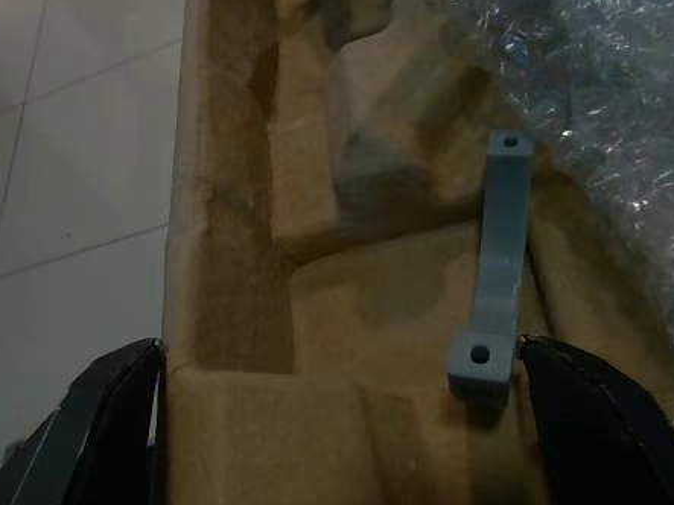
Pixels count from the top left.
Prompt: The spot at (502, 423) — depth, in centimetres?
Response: 10.6 cm.

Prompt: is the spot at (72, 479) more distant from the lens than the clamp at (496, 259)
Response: No.

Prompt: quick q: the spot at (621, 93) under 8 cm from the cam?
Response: No.

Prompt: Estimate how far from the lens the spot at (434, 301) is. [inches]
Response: 5.4 in.

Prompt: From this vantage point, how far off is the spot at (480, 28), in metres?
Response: 0.126 m.

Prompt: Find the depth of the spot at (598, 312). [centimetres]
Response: 11.8 cm.

